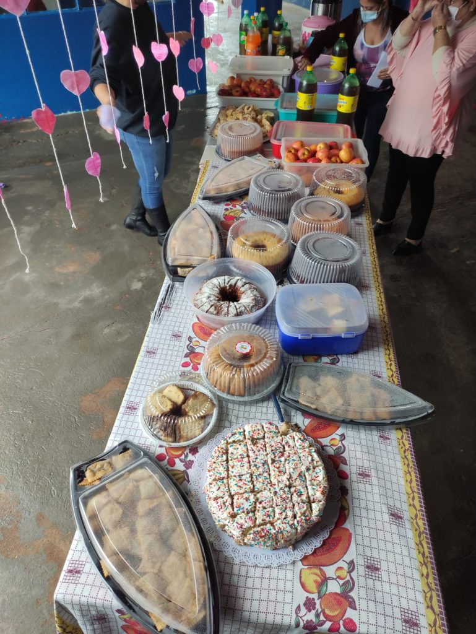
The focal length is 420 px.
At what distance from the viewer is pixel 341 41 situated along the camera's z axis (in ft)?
9.75

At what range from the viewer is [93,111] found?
5570mm

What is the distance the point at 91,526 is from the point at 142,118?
2.29 m

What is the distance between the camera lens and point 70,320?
3.01 m

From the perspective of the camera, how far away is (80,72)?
113 cm

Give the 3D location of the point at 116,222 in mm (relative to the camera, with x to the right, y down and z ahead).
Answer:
(-1113, -862, 3838)

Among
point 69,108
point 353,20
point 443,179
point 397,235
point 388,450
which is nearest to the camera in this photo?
point 388,450

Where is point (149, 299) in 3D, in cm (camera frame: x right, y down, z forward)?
(-67, -13, 317)

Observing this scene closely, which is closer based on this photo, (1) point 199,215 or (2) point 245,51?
(1) point 199,215

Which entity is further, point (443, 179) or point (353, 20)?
point (443, 179)

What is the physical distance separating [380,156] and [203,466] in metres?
4.58

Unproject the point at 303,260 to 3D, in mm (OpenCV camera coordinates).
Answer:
(260, -222, 1664)

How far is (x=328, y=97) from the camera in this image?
2863 mm

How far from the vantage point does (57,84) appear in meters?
5.17

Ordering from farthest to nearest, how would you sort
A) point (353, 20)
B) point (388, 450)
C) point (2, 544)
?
1. point (353, 20)
2. point (2, 544)
3. point (388, 450)

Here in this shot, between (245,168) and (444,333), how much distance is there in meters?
1.78

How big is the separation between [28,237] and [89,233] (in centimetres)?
51

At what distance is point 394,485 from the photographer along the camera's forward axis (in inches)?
46.5

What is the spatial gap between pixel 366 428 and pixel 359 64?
2877mm

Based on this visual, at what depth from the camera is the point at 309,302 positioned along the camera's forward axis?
1.52 metres

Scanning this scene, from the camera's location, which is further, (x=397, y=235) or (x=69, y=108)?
(x=69, y=108)

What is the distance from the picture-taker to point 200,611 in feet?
3.04

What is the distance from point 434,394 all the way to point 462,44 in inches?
74.3
